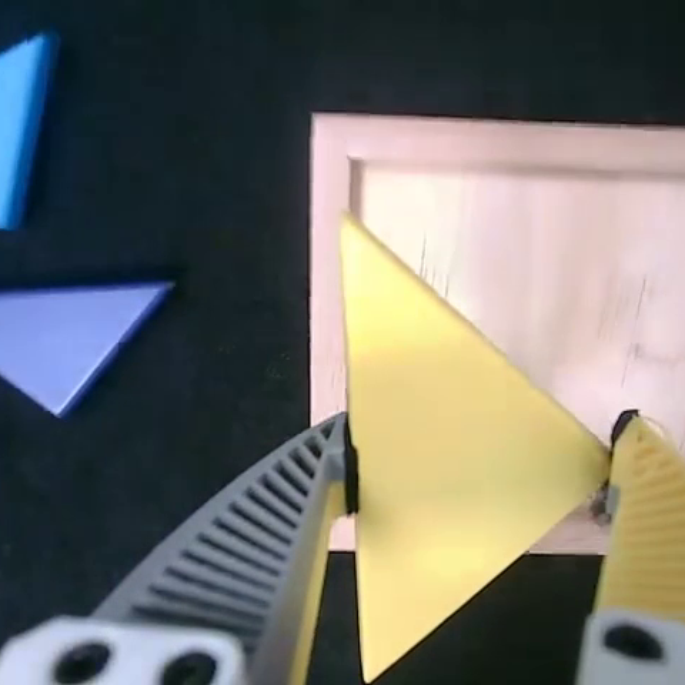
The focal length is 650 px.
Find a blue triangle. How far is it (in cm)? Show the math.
Pixel: (49, 341)
Edges: (63, 290), (70, 405)
Span in the image = √((70 - 63)² + (405 - 290)²) = 115 px
True span ≈ 3.0 cm
Depth = focal length × true span / span in the image = 650 × 3.0 / 115 = 17.0 cm
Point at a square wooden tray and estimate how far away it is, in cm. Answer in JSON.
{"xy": [607, 250], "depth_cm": 16.9}
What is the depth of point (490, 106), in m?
0.160
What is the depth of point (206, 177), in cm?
16.2
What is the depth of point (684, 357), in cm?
17.6
